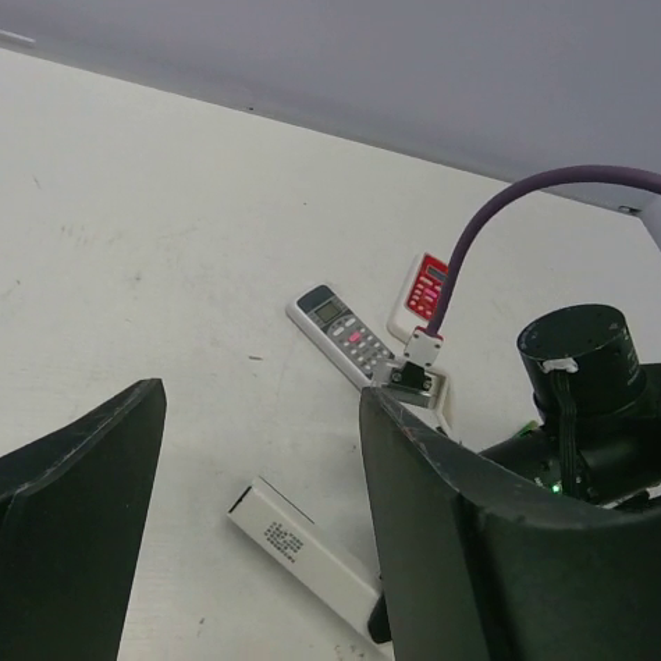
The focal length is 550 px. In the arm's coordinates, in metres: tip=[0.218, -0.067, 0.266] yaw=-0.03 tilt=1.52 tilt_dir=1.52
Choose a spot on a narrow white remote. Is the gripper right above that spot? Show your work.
Narrow white remote: at (316, 312)
Where the gripper would land: (128, 583)
Error right in the picture: about 0.126 m
Error up in the picture: about 0.239 m
Picture right, in the arm's axes = (cos(yaw), sin(yaw)) = (cos(-0.03), sin(-0.03)) = (1.000, -0.030)
Picture up, in the arm's axes = (-sin(yaw), cos(yaw)) = (0.030, 1.000)
Move = error right * picture right + error up * picture up = 0.126 * (1.000, -0.030) + 0.239 * (0.030, 1.000) = (0.133, 0.235) m
Target = tip + move = (0.218, -0.067) + (0.133, 0.235) = (0.351, 0.168) m
Length of the move = sqrt(0.133^2 + 0.235^2) = 0.270 m
Lined up (within 0.02 m)? 0.270 >= 0.02, so no
